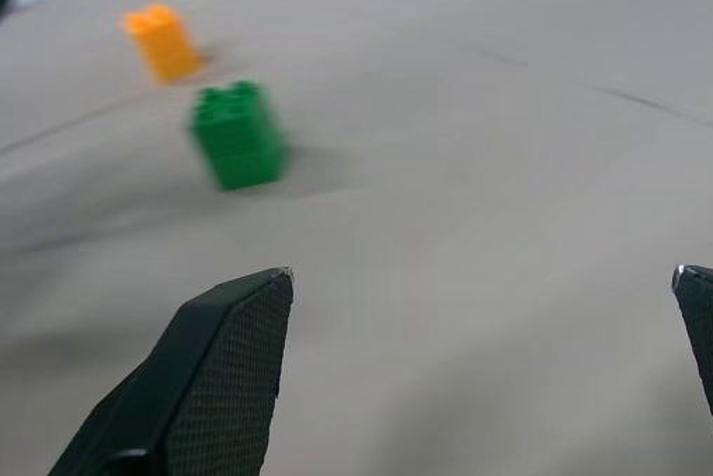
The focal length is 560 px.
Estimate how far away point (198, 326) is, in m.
0.072
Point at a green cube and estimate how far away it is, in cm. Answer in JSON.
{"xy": [239, 135], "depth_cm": 23.9}
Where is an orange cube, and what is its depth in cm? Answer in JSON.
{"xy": [164, 41], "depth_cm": 34.8}
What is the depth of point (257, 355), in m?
0.083
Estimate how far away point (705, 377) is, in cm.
9.2
